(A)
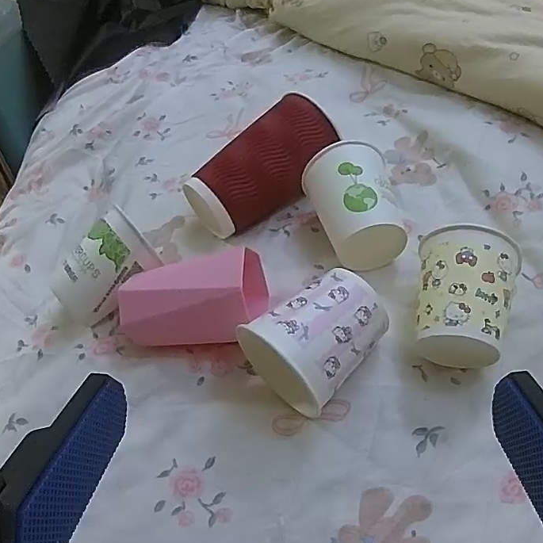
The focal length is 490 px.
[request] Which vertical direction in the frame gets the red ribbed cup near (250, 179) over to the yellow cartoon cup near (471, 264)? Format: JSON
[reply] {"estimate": "down"}
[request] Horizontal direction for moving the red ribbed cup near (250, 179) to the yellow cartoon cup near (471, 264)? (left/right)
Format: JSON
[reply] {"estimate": "right"}
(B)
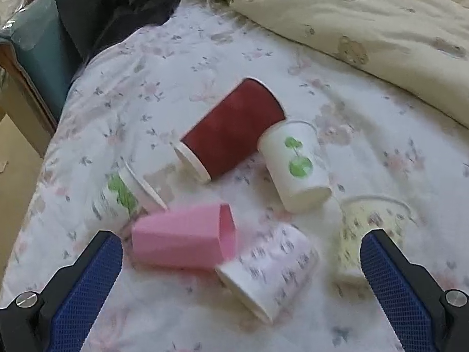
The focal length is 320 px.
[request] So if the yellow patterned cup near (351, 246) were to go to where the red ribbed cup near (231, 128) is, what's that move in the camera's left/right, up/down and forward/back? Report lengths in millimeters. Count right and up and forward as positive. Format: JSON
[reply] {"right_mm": -105, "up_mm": 105, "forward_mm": 123}
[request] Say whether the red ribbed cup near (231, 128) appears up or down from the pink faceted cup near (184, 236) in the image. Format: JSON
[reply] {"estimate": "up"}
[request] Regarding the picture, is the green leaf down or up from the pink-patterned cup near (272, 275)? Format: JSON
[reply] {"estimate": "up"}
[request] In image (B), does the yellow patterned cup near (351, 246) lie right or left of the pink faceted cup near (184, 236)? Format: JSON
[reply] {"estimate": "right"}
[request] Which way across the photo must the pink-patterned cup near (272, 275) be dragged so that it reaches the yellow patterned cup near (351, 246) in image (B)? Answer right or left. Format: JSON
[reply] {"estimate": "right"}
